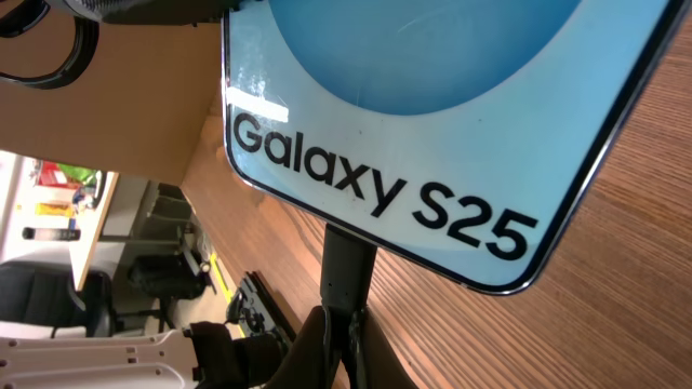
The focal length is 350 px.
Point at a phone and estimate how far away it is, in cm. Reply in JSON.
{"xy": [433, 120], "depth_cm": 5.3}
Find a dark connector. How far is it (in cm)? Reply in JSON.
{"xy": [348, 265], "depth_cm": 8.4}
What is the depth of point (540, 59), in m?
0.044
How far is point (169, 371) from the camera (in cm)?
34.3
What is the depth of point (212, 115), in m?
0.793
